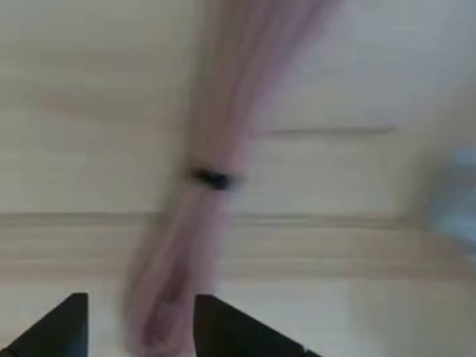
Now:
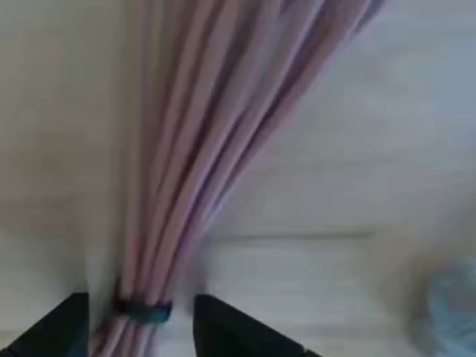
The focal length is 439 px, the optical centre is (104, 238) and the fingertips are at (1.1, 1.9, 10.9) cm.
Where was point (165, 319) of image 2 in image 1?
[232, 189]
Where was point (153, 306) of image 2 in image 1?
[223, 179]
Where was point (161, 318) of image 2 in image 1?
[228, 187]
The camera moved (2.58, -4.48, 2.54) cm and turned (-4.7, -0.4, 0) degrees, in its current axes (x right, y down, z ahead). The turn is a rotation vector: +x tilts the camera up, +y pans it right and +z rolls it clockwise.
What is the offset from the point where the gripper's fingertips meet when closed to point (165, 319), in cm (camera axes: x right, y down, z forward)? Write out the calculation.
In image 1: (232, 189)
Lens distortion: small
Without the rotation = (232, 189) rotated by (4.7, 0.4, 0) degrees = (237, 152)
Disparity in y = 152 - 319 = -167 px
Pixels from centre = 152 - 238 = -86 px
Depth = (focal length * move down - pixels from centre * move ahead) / disparity = (439 * (-4.48) - (-86) * 2.54) / (-167) = (-1966.72 - (-218.44)) / (-167) = -1748.28 / (-167) = 10.5 cm
Right of the camera = (x - centre x) * depth / focal length = (165 - 104) * 10.5 / 439 = 1.5 cm
Down from the camera = (y - centre y) * depth / focal length = (319 - 238) * 10.5 / 439 = 1.9 cm
From the fingertips = (right, down, depth) - fingertips = (1.5, 1.9, 10.5) - (1.1, 1.9, 10.9) = (0.4, 0.0, -0.4) cm
Between the fingers? yes
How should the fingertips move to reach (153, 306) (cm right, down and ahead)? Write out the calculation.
In image 1: (223, 179)
Lens distortion: small
Without the rotation = (223, 179) rotated by (4.7, 0.4, 0) degrees = (228, 142)
Disparity in y = 142 - 306 = -164 px
Pixels from centre = 142 - 238 = -96 px
Depth = (focal length * move down - pixels from centre * move ahead) / disparity = (439 * (-4.48) - (-96) * 2.54) / (-164) = (-1966.72 - (-243.84)) / (-164) = -1722.88 / (-164) = 10.5 cm
Right of the camera = (x - centre x) * depth / focal length = (153 - 104) * 10.5 / 439 = 1.2 cm
Down from the camera = (y - centre y) * depth / focal length = (306 - 238) * 10.5 / 439 = 1.6 cm
From the fingertips = (right, down, depth) - fingertips = (1.2, 1.6, 10.5) - (1.1, 1.9, 10.9) = (0.1, -0.3, -0.4) cm
Between the fingers? yes
